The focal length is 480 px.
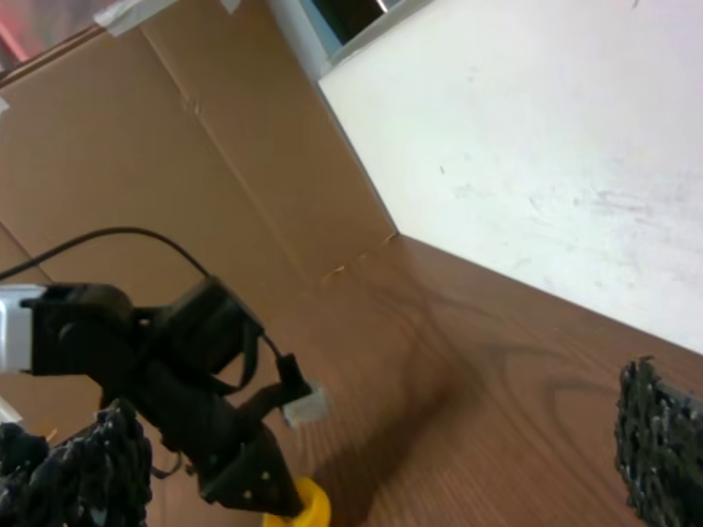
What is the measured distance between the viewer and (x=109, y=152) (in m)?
0.84

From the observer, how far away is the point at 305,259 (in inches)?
38.31

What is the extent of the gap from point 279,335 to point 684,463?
0.83m

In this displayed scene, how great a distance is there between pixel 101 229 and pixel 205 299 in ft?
1.90

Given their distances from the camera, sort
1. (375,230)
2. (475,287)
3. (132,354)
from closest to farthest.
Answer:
(132,354) < (475,287) < (375,230)

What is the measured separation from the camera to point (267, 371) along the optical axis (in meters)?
0.75

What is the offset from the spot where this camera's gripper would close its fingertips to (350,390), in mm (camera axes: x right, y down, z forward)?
(-3, 128, 515)

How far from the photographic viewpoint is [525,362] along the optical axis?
19.33 inches

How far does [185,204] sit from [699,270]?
797mm

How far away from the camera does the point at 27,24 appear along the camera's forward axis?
2.555 ft

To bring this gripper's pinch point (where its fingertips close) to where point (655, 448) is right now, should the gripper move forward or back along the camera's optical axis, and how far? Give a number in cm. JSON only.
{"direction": "back", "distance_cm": 2.3}

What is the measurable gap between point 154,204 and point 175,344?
0.56 meters

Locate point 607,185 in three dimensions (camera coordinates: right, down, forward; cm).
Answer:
(20.5, -6.3, 37.3)

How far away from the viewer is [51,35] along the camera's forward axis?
2.593 ft

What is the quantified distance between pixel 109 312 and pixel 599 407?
40.6 centimetres

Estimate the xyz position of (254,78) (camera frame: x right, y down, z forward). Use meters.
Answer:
(-0.179, -0.342, 0.878)

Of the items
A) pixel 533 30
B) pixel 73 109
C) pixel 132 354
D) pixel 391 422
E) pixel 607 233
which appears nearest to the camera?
pixel 533 30

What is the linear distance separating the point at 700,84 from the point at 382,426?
1.364ft

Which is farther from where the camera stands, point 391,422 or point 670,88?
point 391,422

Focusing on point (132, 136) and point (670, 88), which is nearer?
point (670, 88)

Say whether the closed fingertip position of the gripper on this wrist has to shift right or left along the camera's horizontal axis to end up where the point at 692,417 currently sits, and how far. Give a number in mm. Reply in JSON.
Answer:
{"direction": "right", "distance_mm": 50}

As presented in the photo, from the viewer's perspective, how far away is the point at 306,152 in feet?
3.04

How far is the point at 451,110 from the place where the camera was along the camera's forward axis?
1.717ft

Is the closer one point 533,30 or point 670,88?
point 670,88

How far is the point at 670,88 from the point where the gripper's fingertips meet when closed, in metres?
0.30

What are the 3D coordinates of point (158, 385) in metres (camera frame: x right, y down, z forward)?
(-0.154, 0.098, 0.385)

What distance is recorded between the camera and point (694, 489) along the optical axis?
62mm
